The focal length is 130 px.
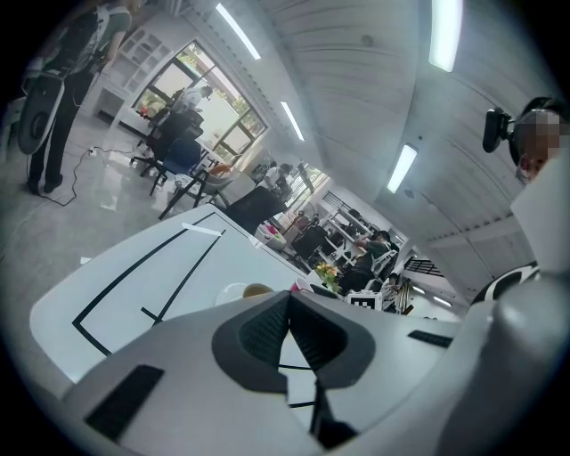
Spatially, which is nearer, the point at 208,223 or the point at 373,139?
the point at 208,223

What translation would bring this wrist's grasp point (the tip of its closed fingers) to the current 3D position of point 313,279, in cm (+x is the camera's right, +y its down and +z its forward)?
(11.7, 18.5, 48.4)

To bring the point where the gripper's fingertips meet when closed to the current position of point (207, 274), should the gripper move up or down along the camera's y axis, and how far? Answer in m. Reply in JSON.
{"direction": "down", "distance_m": 0.045}

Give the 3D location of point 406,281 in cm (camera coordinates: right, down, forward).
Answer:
(613.7, 279.0, 529.4)

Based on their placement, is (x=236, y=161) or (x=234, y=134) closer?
(x=234, y=134)

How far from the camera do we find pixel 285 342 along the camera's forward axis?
9.33 inches

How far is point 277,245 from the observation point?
9.396 ft

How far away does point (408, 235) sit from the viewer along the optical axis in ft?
9.317

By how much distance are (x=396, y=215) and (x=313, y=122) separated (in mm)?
3114

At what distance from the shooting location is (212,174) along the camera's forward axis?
221.8cm

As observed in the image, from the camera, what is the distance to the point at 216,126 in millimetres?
3022

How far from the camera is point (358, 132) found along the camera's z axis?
6.597ft

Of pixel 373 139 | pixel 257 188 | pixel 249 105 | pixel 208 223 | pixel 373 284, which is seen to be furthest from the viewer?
pixel 249 105

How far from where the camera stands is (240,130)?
363.4cm

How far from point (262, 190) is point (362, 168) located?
293.8cm

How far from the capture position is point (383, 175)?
2.451m

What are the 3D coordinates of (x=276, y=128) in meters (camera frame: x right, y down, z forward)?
(-0.357, -3.397, 4.001)

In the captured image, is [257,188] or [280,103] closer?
[257,188]

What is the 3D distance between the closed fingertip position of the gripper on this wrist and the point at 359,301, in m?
0.225

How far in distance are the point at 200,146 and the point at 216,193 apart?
1.008 m

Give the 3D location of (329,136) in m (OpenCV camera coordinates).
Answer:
(1.009, -2.188, 2.798)

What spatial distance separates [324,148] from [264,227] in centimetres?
276.1

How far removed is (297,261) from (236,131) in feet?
14.068

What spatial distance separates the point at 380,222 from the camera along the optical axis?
162.74 inches

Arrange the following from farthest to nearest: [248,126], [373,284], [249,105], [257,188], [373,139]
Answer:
[248,126]
[249,105]
[373,139]
[373,284]
[257,188]

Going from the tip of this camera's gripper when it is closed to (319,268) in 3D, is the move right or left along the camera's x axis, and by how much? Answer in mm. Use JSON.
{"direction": "right", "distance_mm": 142}

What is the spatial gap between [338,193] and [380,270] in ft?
11.155
